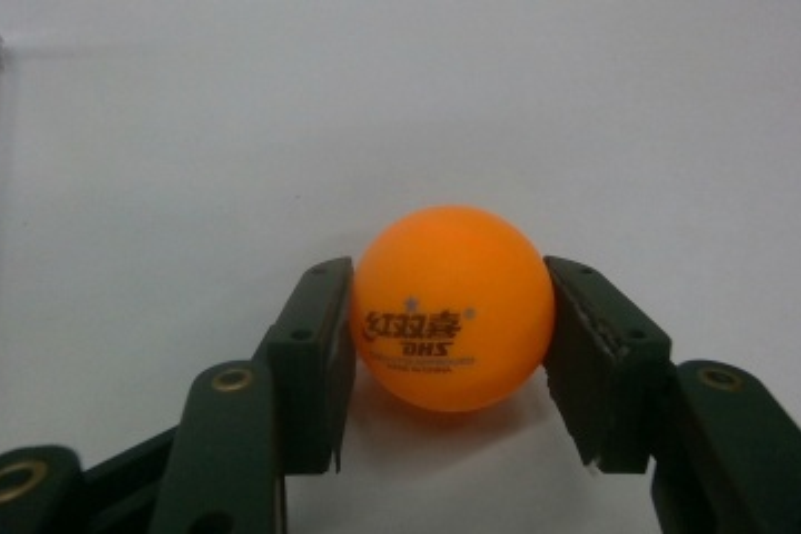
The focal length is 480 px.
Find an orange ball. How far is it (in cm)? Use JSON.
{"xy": [450, 319], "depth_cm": 6.7}
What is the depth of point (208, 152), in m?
0.141
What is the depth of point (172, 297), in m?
0.116
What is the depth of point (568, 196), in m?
0.147
